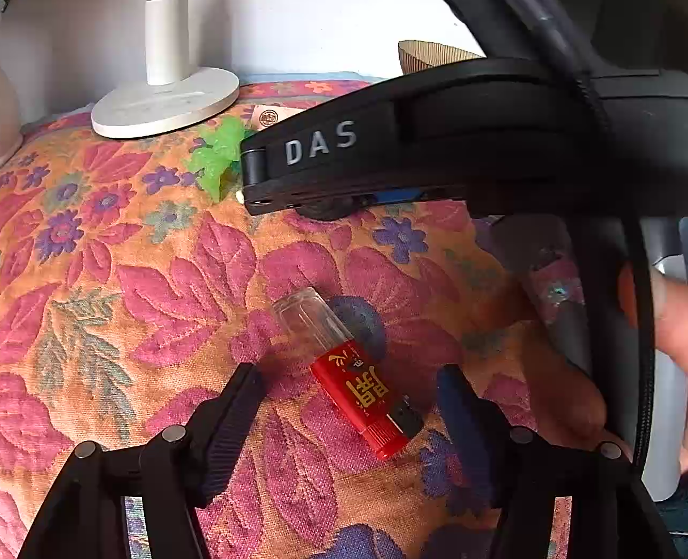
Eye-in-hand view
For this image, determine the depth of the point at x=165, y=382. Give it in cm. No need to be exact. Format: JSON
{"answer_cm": 11}
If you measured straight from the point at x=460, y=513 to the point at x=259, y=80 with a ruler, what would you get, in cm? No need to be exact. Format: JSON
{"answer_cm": 41}
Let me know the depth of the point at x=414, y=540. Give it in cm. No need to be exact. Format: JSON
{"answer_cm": 9}
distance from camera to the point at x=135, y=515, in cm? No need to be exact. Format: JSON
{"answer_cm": 8}
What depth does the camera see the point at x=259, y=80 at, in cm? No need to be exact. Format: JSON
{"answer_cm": 31}
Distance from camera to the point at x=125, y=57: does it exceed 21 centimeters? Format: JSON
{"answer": true}
